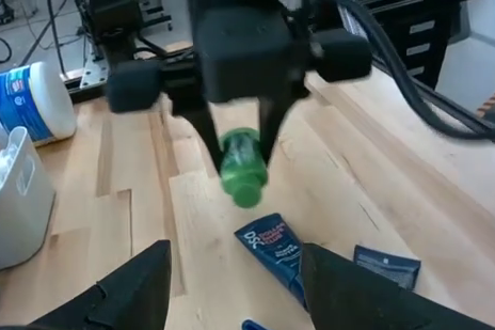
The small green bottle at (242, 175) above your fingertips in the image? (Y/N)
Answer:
Y
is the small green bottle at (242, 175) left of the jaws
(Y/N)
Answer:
N
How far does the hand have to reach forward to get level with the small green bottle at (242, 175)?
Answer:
approx. 6.0 in
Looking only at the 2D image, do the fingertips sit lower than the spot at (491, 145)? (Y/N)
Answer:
Y
